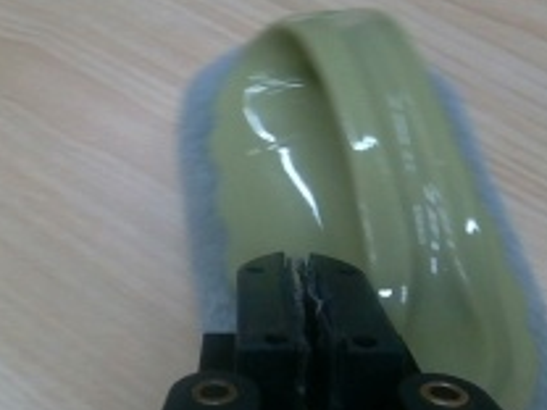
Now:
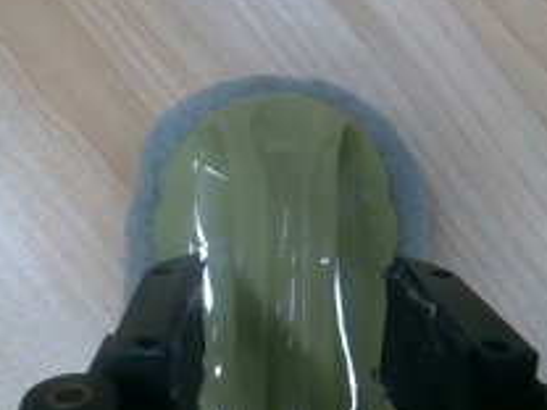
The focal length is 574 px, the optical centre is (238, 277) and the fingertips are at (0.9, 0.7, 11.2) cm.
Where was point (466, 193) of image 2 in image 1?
[479, 116]
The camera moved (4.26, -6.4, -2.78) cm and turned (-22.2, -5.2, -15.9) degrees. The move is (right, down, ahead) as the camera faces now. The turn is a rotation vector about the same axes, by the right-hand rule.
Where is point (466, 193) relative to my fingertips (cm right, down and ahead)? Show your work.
In image 1: (479, 116)
Lens distortion: small
With the camera's turn undone = (479, 116) rotated by (22.2, 5.2, 15.9) degrees = (677, -75)
Parallax in y = -75 - 193 = -268 px
Pixels from centre = -75 - 277 = -352 px
Depth = (focal length * move down - pixels from centre * move ahead) / parallax = (574 * (-6.4) - (-352) * (-2.78)) / (-268) = (-3673.6 - 978.56) / (-268) = -4652.16 / (-268) = 17.4 cm
Right of the camera = (x - centre x) * depth / focal length = (466 - 238) * 17.4 / 574 = 6.9 cm
Down from the camera = (y - centre y) * depth / focal length = (193 - 277) * 17.4 / 574 = -2.5 cm
From the fingertips = (right, down, depth) - fingertips = (6.9, -2.5, 17.4) - (0.9, 0.7, 11.2) = (6.0, -3.2, 6.2) cm
Between the fingers? no
